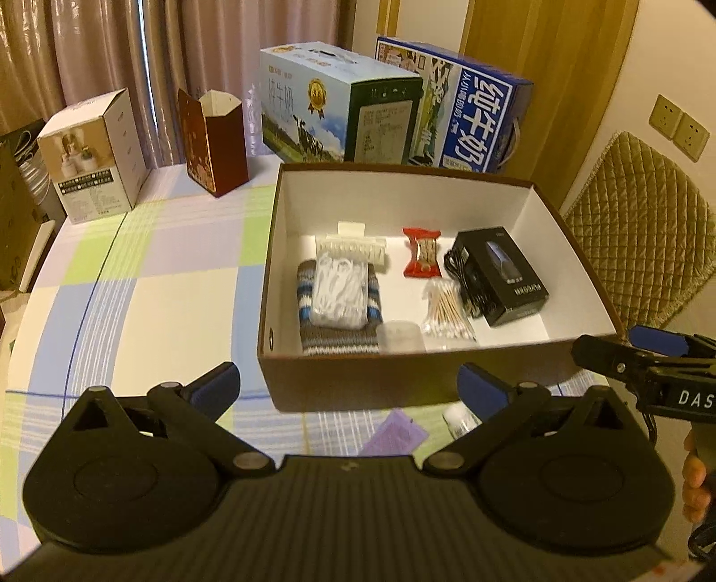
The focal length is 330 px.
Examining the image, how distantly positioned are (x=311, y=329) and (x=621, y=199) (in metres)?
0.80

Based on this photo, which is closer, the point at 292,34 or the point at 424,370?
the point at 424,370

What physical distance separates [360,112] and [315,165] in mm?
94

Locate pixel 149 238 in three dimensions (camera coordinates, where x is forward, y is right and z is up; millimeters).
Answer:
(428, -298, 68)

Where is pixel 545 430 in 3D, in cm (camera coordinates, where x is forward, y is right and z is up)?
(7.7, 5.6, -4.2)

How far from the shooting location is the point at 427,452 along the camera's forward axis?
28.5cm

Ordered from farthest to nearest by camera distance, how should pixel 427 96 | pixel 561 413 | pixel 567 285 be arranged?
pixel 427 96
pixel 567 285
pixel 561 413

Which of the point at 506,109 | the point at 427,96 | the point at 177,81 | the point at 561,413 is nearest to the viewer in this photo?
the point at 561,413

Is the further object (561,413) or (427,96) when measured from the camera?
(427,96)

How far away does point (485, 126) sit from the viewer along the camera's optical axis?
1.458ft

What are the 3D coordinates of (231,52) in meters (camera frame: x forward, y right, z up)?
(0.988, -0.454, 0.887)

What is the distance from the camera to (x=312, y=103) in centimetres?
41.8

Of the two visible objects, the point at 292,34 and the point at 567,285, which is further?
the point at 292,34

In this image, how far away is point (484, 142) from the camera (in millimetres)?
461

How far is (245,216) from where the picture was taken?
469 millimetres

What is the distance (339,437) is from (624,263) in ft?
2.55

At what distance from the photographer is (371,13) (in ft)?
2.64

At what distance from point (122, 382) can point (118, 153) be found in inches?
13.40

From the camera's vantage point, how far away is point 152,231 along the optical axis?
1.436ft

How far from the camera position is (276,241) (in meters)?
0.31

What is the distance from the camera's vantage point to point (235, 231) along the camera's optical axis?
450mm

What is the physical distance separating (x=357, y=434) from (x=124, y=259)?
0.39 metres

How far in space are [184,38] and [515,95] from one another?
3.930 feet
